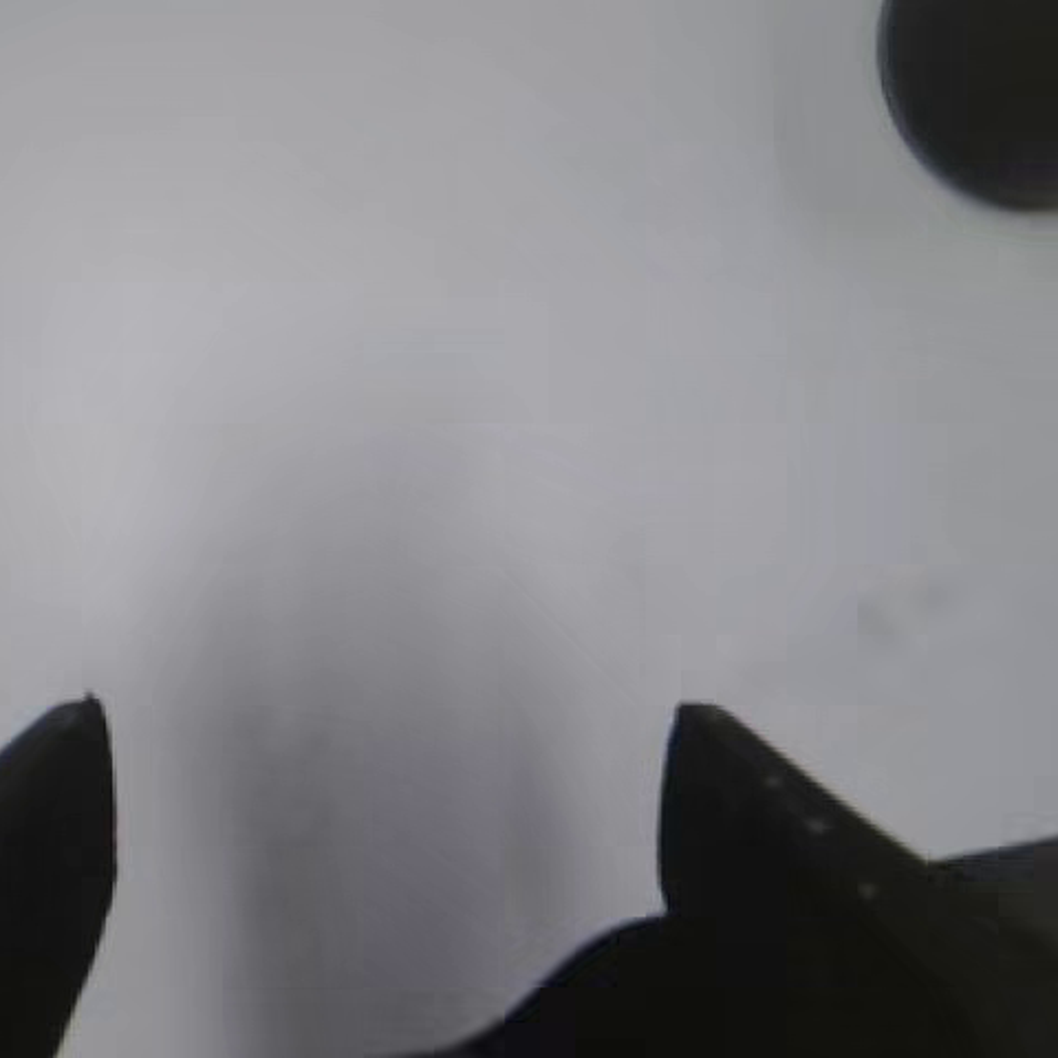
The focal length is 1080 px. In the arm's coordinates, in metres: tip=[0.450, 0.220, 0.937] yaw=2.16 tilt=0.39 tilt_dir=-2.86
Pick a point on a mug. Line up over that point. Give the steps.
Mug: pixel (981, 91)
Where the gripper would land: (299, 622)
Error right in the image ≈ 0.182 m
Error up in the image ≈ 0.146 m
Image right, in the arm's axes = (cos(yaw), sin(yaw)) = (cos(2.16), sin(2.16)) = (-0.556, 0.831)
Image up, in the arm's axes = (-sin(yaw), cos(yaw)) = (-0.831, -0.556)
Move = error right · image right + error up · image up = 0.182 · (-0.556, 0.831) + 0.146 · (-0.831, -0.556) = (-0.223, 0.070) m
Goal = tip + move = (0.450, 0.220) + (-0.223, 0.070) = (0.227, 0.290) m
Length of the move = √((-0.223)² + 0.070²) = 0.234 m
Lined up before the move (within 0.02 m)? 0.234 ≥ 0.02, so no
